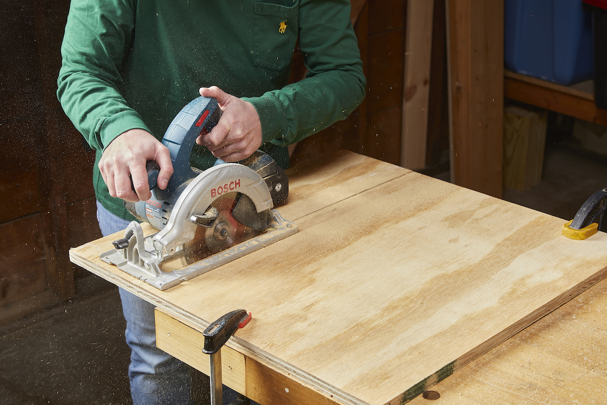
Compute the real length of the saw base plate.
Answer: About 0.27 metres
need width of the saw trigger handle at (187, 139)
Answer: About 0.04 metres
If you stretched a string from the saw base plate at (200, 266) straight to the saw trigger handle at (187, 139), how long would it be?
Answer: About 0.17 metres
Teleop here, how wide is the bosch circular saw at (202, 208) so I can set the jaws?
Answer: About 0.18 metres
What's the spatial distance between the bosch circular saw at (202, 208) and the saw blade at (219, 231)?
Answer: About 0.06 metres
